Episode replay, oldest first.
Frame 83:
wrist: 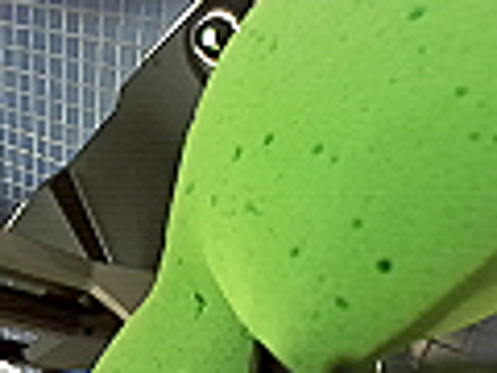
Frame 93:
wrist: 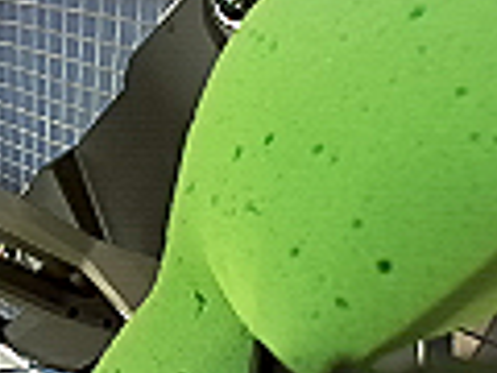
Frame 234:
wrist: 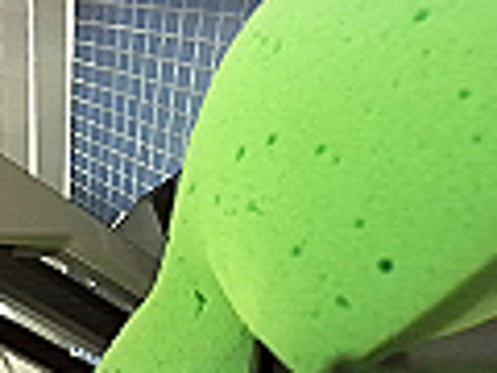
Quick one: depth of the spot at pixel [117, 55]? 34.8 in
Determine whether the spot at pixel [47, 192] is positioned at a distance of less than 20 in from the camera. yes
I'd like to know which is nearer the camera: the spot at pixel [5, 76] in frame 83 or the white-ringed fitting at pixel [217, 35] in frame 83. the white-ringed fitting at pixel [217, 35] in frame 83
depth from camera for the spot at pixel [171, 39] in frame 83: 16.1 in
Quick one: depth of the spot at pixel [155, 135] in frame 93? 16.8 in
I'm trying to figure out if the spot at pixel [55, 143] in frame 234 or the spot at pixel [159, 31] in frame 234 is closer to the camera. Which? the spot at pixel [159, 31] in frame 234
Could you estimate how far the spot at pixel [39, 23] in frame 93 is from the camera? 31.9 in
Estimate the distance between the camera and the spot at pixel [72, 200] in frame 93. 20.0 in
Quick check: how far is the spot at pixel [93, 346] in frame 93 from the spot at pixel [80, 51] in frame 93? 26.6 in
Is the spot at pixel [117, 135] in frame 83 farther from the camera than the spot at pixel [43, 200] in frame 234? yes
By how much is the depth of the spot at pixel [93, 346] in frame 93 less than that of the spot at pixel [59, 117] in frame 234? 27.9 in
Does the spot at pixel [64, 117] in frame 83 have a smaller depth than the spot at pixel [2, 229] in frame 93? no
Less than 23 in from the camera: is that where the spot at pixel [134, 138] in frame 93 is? yes
